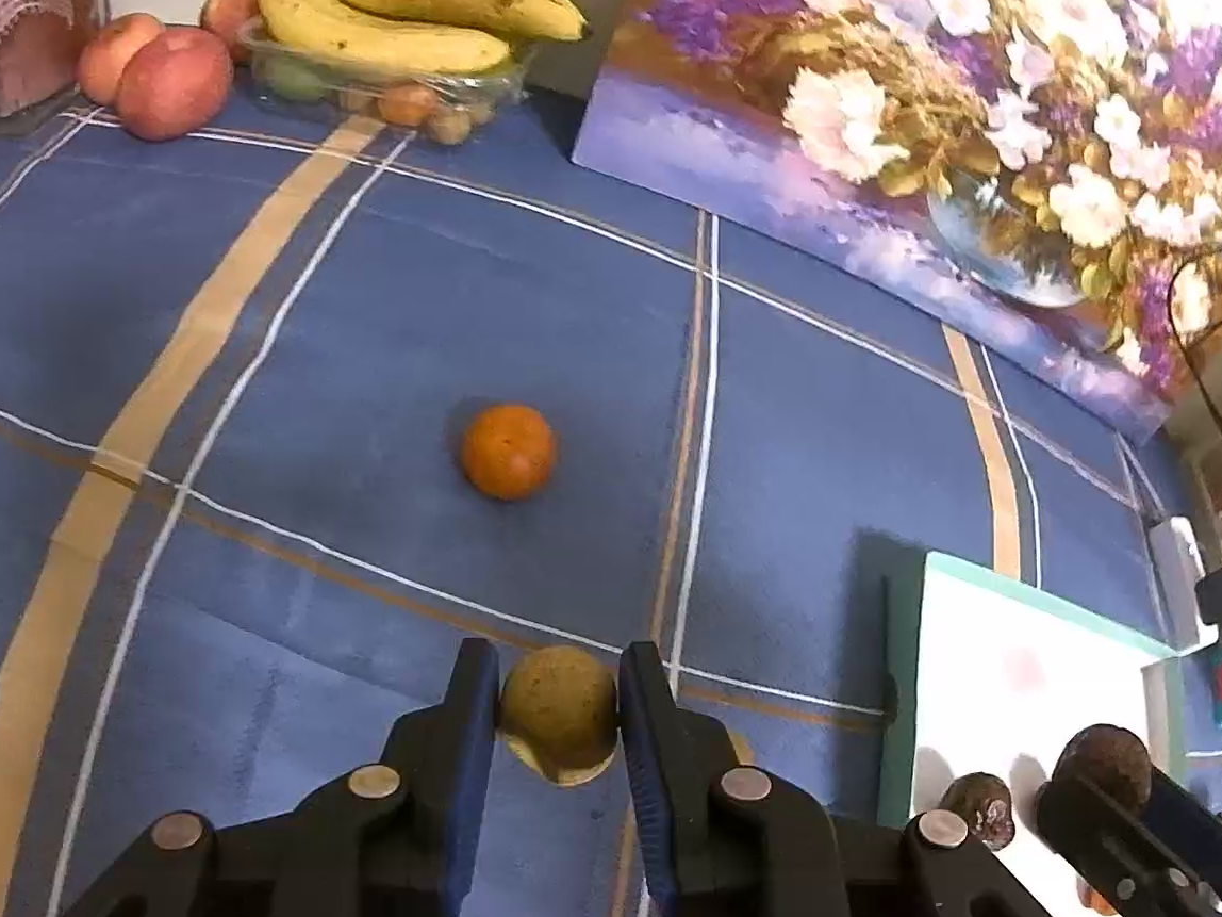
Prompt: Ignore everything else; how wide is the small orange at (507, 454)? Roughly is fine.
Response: ~4 centimetres

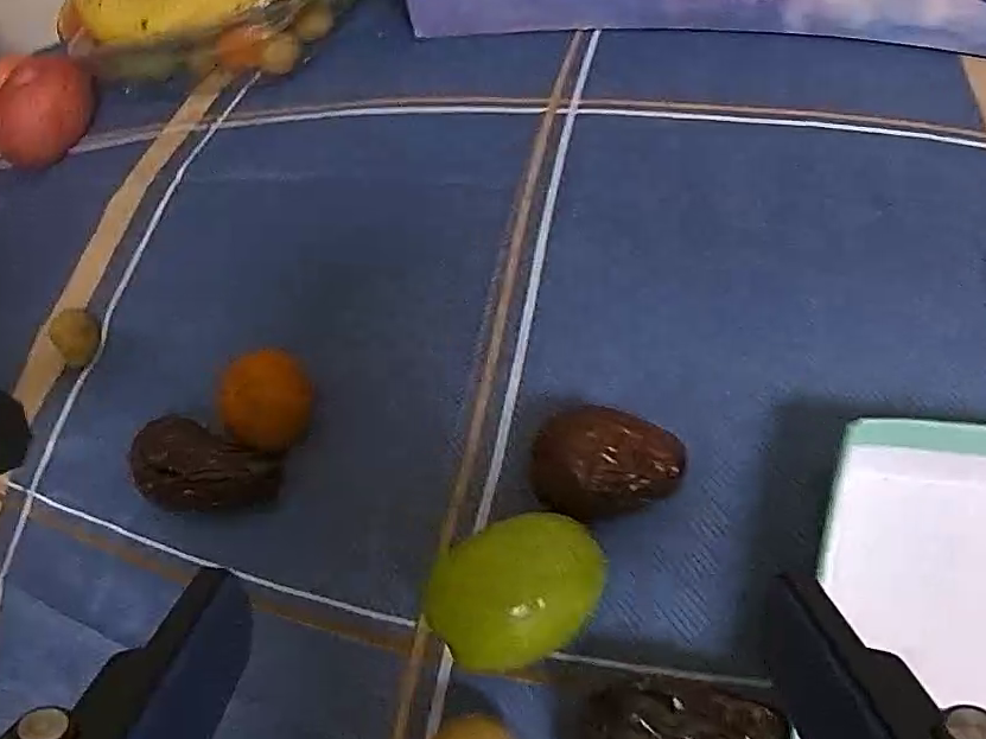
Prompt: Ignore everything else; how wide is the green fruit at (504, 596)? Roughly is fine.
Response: ~5 centimetres

